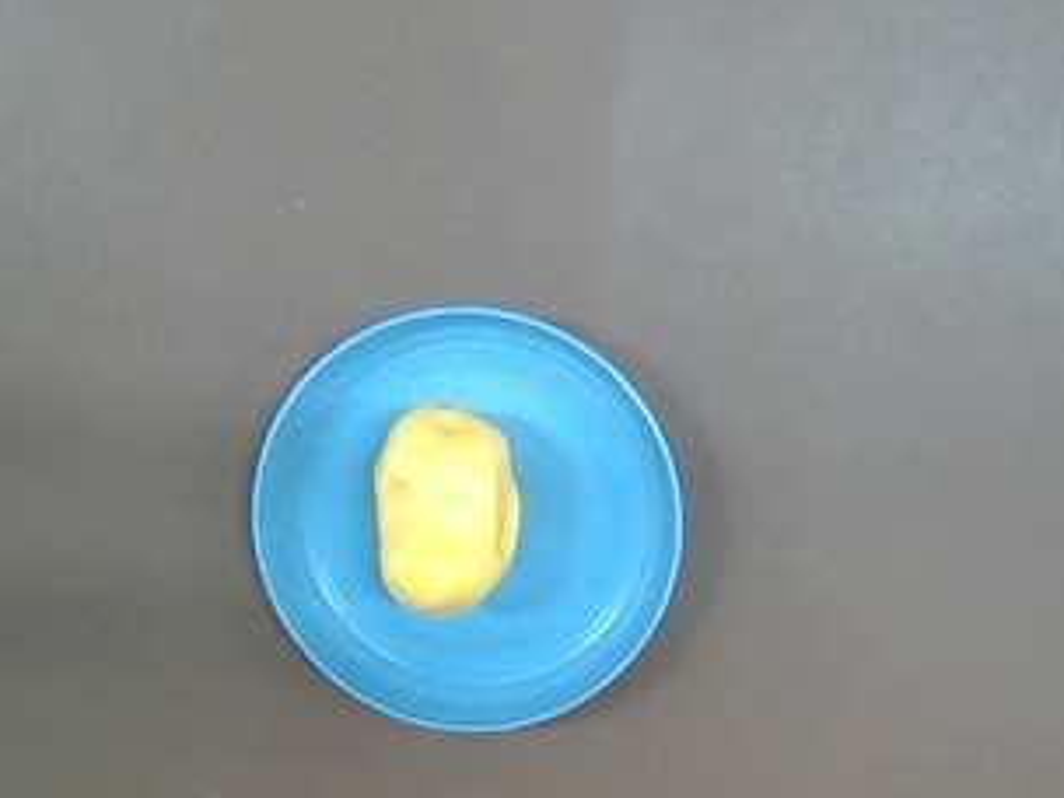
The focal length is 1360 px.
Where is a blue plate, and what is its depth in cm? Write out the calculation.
Pixel: (579, 600)
Edges: (253, 519), (680, 519)
Size in pixels = 680 - 253 = 427 px
True size: about 19.9 cm
Depth = focal length * true size / size in pixels = 1360 * 19.9 / 427 = 63.4 cm
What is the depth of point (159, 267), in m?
0.633
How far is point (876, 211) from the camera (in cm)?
62.1
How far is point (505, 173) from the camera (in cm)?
62.2
